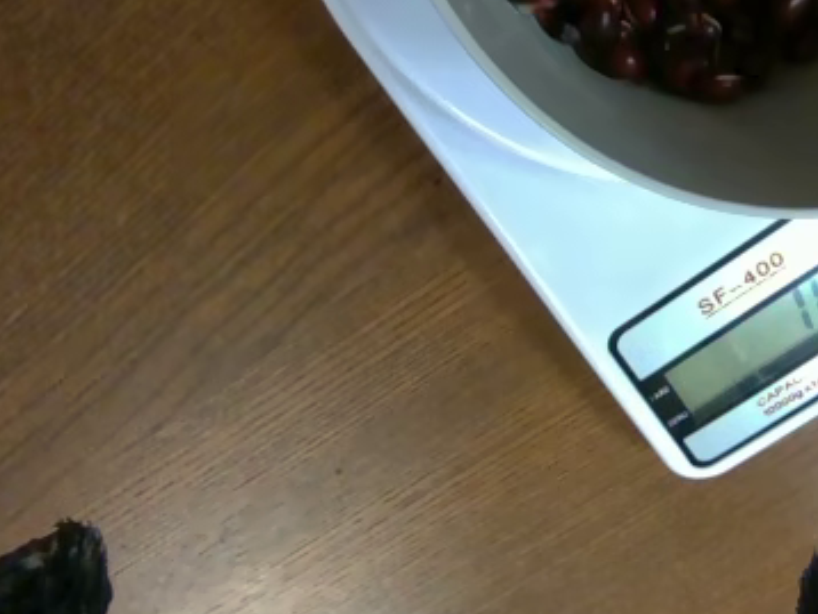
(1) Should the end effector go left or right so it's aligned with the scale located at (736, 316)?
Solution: right
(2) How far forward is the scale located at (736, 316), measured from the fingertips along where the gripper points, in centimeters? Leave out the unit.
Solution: 9.1
